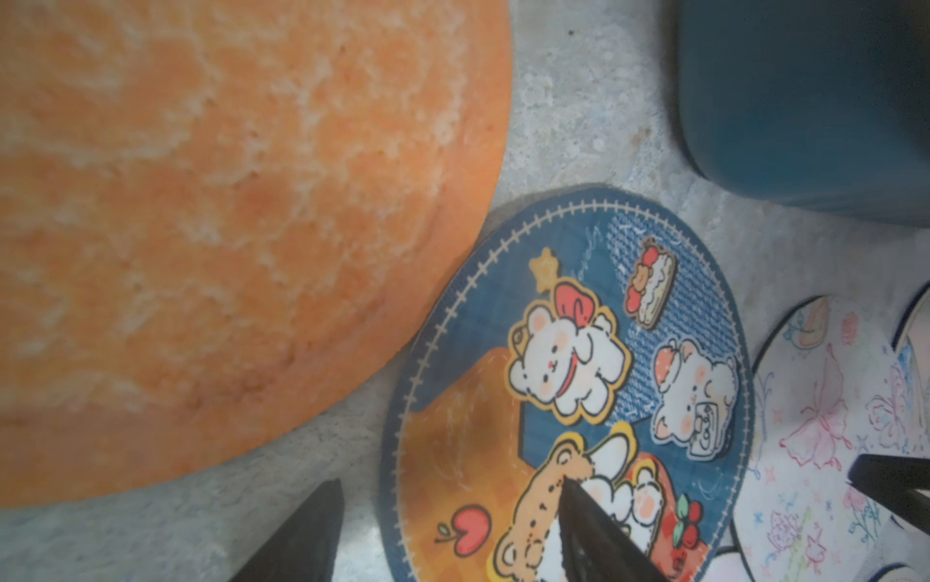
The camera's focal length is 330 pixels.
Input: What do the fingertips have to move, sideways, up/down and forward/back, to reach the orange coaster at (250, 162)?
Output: 4.8 centimetres to the left; 8.0 centimetres up; 1.9 centimetres forward
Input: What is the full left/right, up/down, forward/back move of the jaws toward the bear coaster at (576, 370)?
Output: 4.5 centimetres to the right; 1.1 centimetres up; 3.5 centimetres forward
